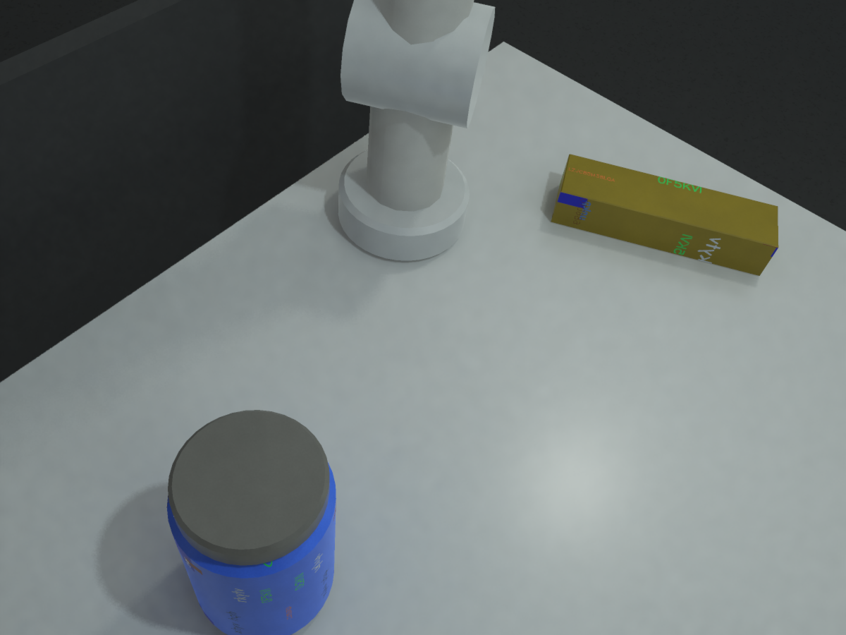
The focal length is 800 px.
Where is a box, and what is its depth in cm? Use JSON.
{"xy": [667, 215], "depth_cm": 61.1}
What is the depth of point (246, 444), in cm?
36.2
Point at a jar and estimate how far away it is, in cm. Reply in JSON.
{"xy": [255, 521], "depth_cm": 34.1}
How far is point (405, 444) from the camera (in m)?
0.510
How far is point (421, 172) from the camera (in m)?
0.557
